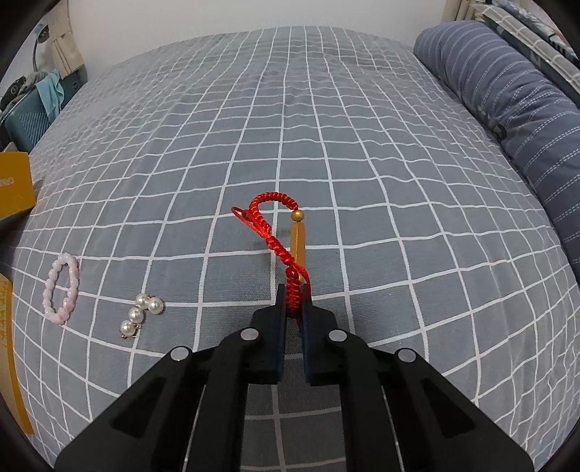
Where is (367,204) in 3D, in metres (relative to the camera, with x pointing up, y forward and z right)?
(0.028, 0.186, 0.062)

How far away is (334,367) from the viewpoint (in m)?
0.062

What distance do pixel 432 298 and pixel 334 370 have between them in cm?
11.3

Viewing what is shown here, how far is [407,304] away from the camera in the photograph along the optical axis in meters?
0.134

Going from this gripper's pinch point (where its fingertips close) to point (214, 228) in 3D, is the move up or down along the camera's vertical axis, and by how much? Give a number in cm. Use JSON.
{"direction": "up", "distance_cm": 4.3}

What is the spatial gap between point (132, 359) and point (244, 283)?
101mm

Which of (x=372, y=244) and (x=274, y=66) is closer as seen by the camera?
(x=372, y=244)

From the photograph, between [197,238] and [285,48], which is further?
[285,48]

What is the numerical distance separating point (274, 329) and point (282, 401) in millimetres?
64

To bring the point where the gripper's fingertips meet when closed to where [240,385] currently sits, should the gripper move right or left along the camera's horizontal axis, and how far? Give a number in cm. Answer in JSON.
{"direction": "left", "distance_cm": 1.6}

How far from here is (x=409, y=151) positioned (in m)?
0.244

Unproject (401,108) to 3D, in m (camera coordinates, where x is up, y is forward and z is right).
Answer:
(0.232, 0.324, 0.193)

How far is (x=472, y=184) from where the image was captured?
0.216 metres

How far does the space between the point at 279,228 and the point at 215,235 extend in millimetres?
50

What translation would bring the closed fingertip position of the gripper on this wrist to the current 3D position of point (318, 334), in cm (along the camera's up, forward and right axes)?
(0.1, -5.3, 0.7)

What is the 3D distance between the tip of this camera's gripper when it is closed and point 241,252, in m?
0.054

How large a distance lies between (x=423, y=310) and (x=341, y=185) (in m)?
0.129

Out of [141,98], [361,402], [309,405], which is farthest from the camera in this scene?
[141,98]

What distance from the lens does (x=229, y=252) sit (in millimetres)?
156

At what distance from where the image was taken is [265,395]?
10.3 cm

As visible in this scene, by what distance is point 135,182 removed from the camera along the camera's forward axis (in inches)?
7.92

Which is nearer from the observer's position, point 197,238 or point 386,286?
point 386,286

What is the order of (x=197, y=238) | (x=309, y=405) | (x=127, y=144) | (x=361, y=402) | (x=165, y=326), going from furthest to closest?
1. (x=127, y=144)
2. (x=197, y=238)
3. (x=165, y=326)
4. (x=309, y=405)
5. (x=361, y=402)

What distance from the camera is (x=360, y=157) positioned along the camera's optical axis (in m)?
0.229

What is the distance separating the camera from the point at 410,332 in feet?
0.403

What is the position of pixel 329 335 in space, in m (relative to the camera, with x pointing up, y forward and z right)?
(-0.036, 0.074, 0.012)

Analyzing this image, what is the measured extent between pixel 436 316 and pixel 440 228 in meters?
0.085
